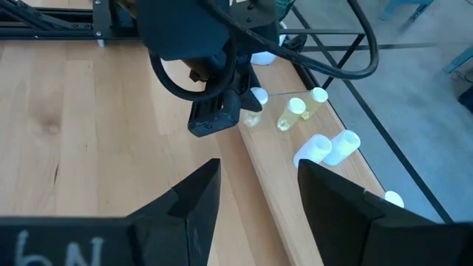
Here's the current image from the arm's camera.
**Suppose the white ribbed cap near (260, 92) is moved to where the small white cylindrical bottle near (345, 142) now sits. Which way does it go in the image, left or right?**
right

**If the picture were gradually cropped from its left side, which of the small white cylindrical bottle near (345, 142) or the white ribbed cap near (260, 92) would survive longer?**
the small white cylindrical bottle

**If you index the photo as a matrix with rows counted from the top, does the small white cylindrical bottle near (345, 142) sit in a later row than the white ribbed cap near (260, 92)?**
yes

